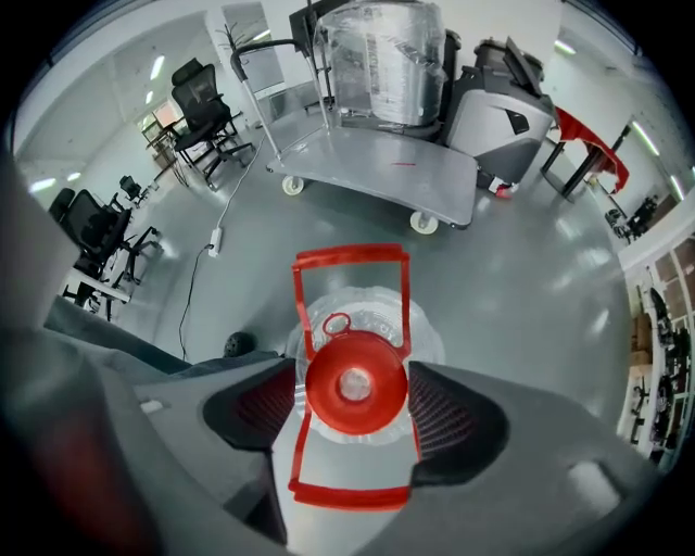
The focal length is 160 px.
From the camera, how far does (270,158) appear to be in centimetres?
120.8

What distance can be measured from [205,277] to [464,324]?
1.275m

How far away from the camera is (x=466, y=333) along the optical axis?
529 mm

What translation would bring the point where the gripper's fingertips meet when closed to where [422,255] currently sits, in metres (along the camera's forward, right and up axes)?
(0.567, 0.331, 0.156)

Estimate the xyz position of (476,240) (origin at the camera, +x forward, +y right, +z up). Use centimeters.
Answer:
(67.7, 62.7, 19.2)

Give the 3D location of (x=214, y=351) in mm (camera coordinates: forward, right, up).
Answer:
(594, -609, -327)

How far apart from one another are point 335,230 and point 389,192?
0.305 metres

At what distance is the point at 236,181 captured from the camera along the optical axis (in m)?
1.122

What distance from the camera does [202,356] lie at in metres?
0.588

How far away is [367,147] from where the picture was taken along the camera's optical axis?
76.0 cm

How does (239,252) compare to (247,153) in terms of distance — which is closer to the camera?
(239,252)

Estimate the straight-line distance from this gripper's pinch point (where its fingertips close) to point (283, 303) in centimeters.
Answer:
60.4

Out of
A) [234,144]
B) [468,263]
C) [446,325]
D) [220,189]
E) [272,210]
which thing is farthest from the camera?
[234,144]

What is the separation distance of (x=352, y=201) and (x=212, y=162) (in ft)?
5.590

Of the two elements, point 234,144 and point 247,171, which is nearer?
point 247,171

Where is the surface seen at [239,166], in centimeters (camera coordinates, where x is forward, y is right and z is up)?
(125.0, -106.2, 110.5)

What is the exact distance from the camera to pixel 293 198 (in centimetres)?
90.7

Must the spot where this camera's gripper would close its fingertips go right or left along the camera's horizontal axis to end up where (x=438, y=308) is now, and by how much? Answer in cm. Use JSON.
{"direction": "right", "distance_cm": 35.1}

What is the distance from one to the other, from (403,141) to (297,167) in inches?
24.94

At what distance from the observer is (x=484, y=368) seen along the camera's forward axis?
468mm

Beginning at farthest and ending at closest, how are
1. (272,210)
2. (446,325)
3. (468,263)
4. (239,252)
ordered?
1. (272,210)
2. (239,252)
3. (468,263)
4. (446,325)

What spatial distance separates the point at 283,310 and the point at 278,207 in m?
0.620

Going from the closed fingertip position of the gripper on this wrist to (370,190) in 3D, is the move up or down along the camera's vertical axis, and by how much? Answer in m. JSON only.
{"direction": "up", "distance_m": 0.410}

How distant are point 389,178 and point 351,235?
0.301 meters

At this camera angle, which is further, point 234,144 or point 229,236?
point 234,144

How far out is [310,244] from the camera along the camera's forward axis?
0.751m

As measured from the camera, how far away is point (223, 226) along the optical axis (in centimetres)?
90.2
